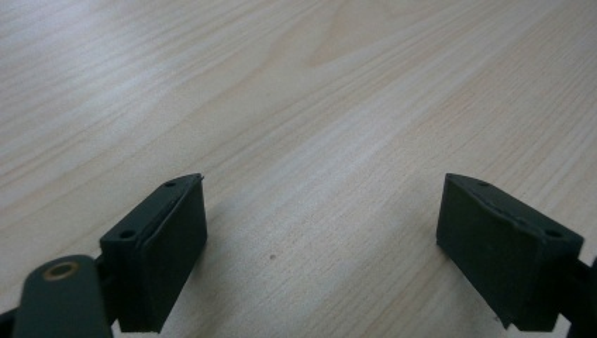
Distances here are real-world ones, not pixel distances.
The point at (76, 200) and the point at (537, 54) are 21 centimeters apart.
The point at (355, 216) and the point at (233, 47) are 10 centimeters apart.
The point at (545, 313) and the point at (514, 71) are 12 centimeters apart.
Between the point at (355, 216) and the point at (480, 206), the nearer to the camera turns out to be the point at (480, 206).
